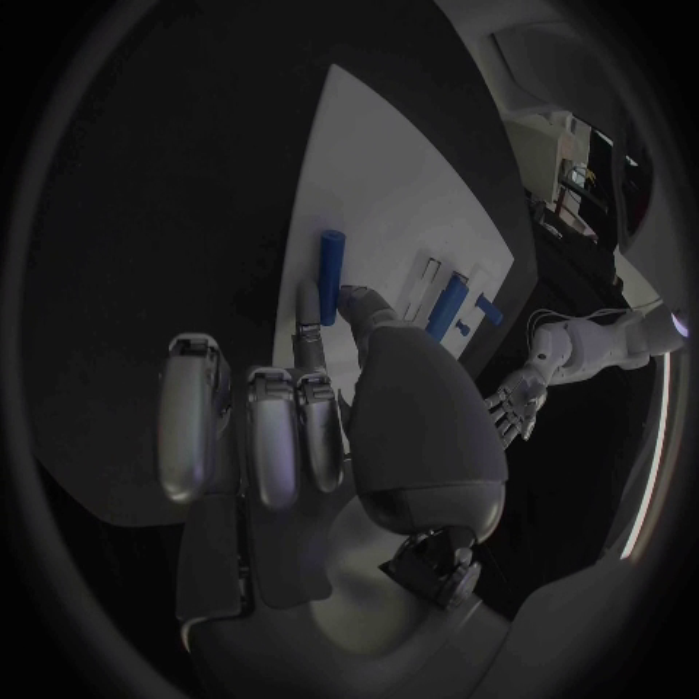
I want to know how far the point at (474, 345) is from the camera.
Roughly 39.8 centimetres.
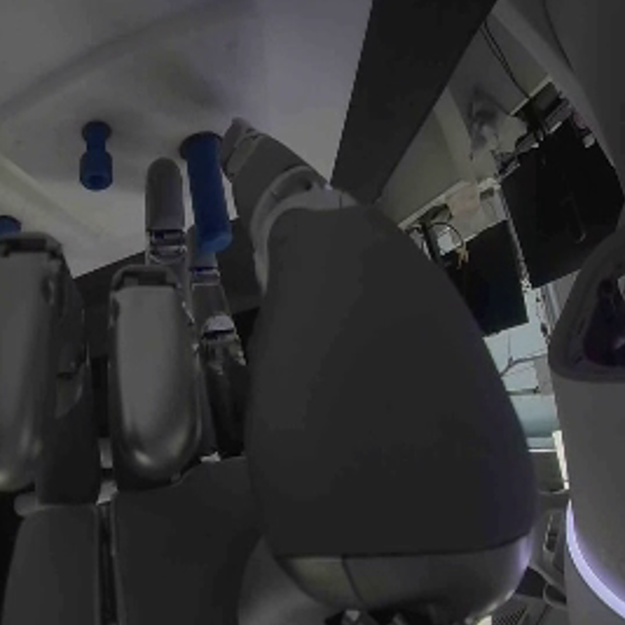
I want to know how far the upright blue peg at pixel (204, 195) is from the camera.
Roughly 12.5 centimetres.
